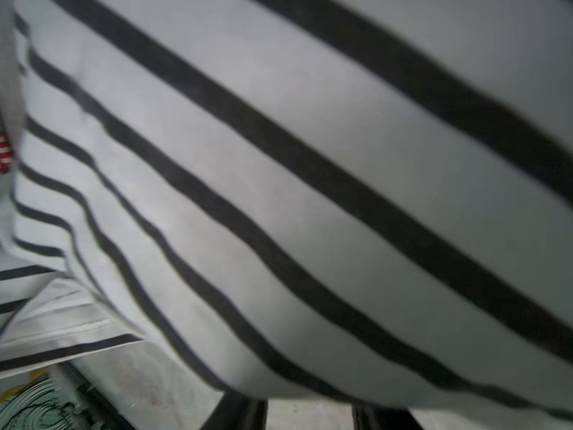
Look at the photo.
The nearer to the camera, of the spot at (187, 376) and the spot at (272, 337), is the spot at (272, 337).
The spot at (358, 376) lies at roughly 62 mm from the camera.
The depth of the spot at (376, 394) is 63 mm.
